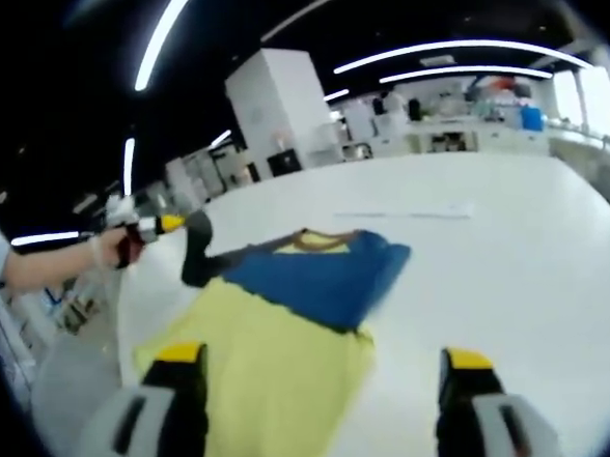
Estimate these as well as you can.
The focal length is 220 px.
Taking depth into account, what's the distance between the yellow panel at column 262, row 374 and point column 458, row 320? Report lengths in cm.
Answer:
20.2 centimeters.
What's farther from the viewpoint: the blue panel at column 327, row 275 or the thin pale strip at column 409, row 215?
Answer:
The thin pale strip.
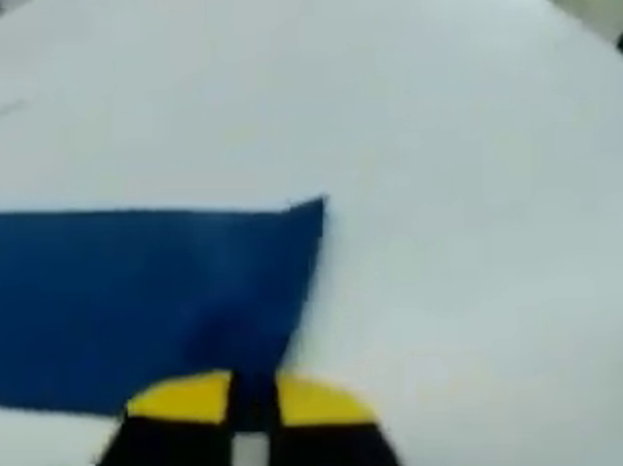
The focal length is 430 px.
Taking depth into account, what's the distance between point column 414, row 215 and the white table at column 490, row 161? Report lengths in cm.
Answer:
4.5 centimeters.
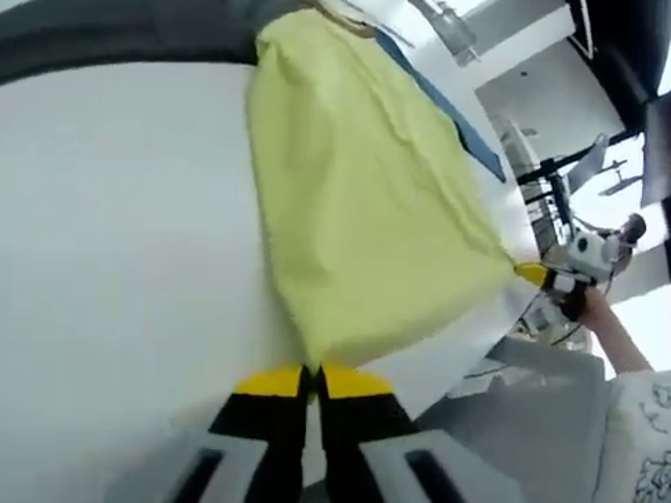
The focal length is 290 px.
Taking depth into account, what's the distance between point column 476, row 225 and the blue strip at column 465, row 128? Report lengths in cm.
Answer:
27.5 centimeters.
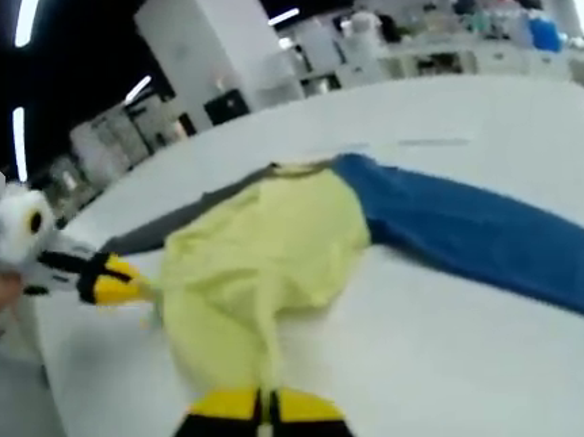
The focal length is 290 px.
Taking depth into account, what's the distance between the grey template at column 160, row 223 and point column 407, row 319? Report lengths in cm.
Answer:
49.5 centimeters.
